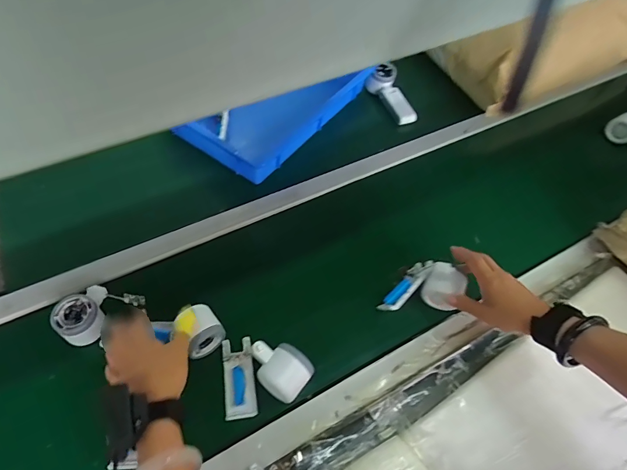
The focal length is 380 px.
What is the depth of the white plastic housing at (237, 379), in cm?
52.7
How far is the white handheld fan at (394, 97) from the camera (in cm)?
88.7
